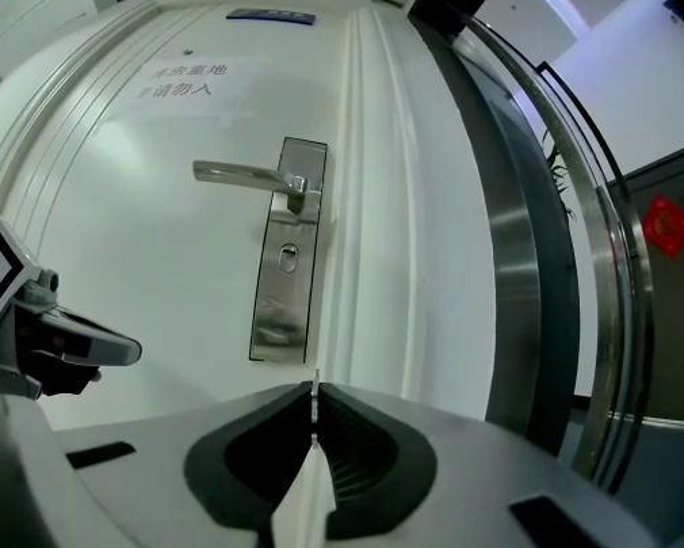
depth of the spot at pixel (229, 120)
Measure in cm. 27.3 centimetres.
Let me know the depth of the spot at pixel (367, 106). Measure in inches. 12.1 inches.
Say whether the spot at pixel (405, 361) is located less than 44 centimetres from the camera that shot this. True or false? True.
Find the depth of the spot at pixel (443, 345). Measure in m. 0.272 metres.
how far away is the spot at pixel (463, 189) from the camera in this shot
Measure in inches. 13.9 inches.
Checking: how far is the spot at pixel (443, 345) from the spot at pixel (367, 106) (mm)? 403 millimetres.
